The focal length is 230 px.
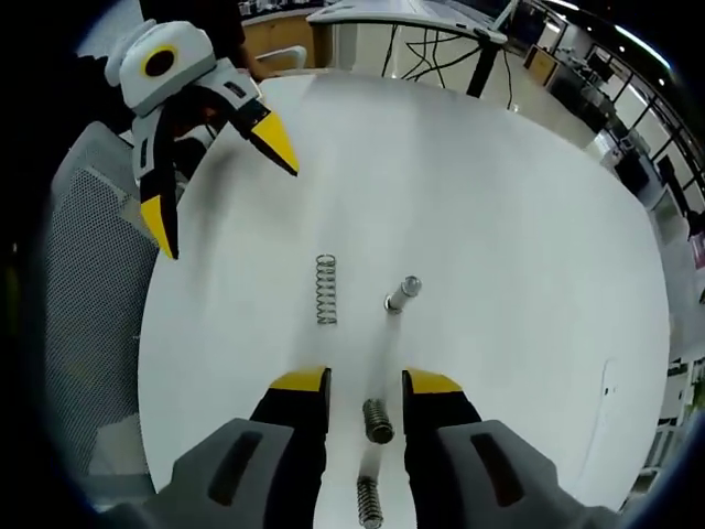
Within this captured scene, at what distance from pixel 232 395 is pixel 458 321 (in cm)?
19.8

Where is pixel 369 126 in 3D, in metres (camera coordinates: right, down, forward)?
(0.011, -0.176, 0.250)

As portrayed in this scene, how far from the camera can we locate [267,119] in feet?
0.418

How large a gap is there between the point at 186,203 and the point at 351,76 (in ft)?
1.082

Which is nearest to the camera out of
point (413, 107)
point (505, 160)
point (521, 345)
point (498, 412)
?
point (498, 412)

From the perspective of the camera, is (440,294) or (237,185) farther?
(237,185)

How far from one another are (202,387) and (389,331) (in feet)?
0.566

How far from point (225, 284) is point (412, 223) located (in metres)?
0.178

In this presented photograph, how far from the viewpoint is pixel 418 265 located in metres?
0.193

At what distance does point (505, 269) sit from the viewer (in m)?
0.195

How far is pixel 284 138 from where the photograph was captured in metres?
0.135

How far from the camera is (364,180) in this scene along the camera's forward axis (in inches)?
8.66

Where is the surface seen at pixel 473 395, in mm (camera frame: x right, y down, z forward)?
(94, 106, 158)

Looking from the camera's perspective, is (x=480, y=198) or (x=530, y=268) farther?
(x=480, y=198)

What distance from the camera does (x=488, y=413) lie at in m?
0.151

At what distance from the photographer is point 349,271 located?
189mm

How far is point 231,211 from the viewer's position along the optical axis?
0.205 meters

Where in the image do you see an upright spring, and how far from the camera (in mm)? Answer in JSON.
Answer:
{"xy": [377, 419], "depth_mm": 114}
